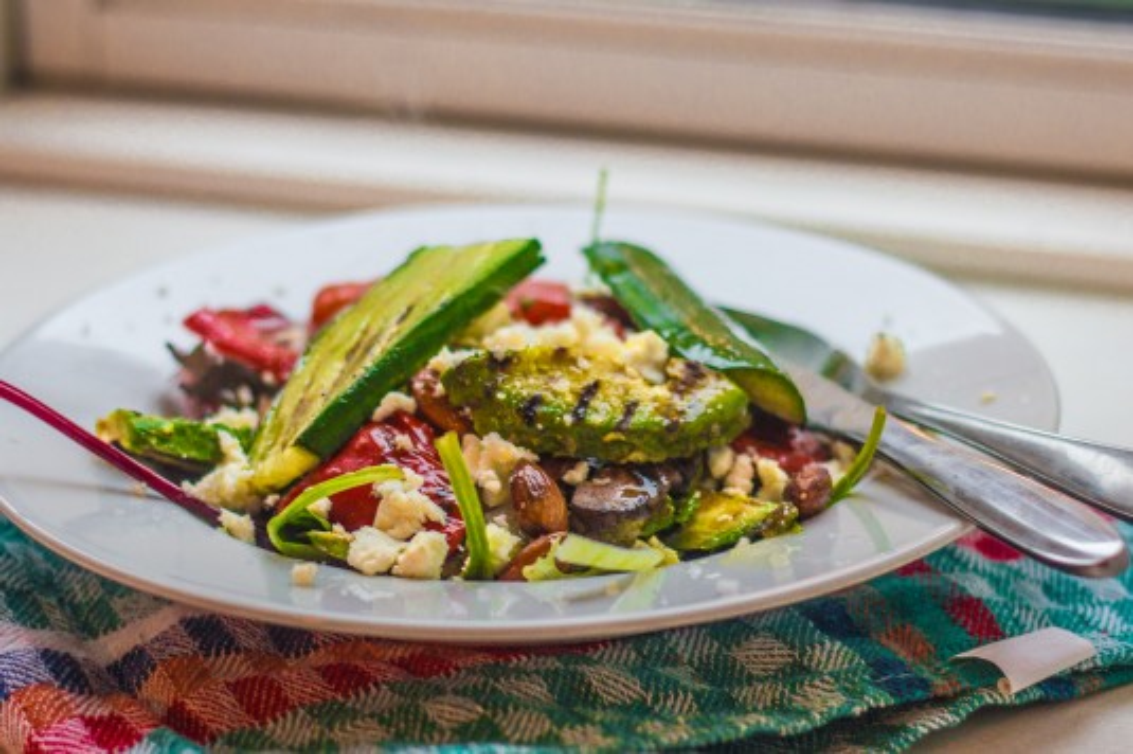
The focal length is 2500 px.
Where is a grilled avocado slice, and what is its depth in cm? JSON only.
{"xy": [596, 405], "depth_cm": 61.6}
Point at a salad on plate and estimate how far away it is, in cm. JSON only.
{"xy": [492, 424], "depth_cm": 62.4}
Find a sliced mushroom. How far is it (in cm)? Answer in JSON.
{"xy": [619, 503], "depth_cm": 59.9}
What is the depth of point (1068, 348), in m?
0.813
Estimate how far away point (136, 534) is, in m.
0.598
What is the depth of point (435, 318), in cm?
66.2
